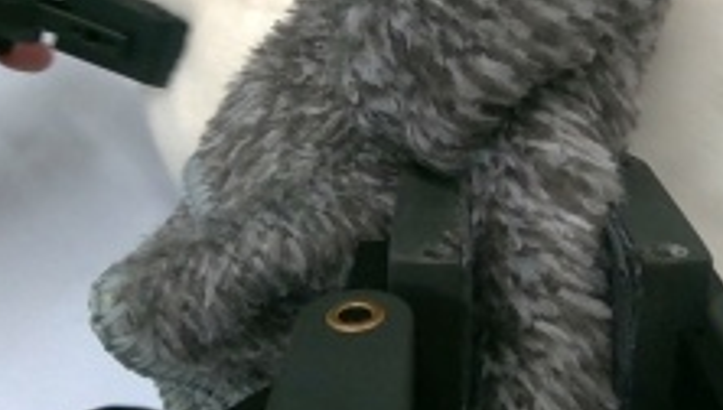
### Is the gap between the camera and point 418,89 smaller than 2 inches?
nope

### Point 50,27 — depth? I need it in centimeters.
21.3

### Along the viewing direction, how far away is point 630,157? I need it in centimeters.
9.3

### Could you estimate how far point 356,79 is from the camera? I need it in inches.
3.6

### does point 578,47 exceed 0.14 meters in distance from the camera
nope

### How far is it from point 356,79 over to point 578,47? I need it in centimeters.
2.8

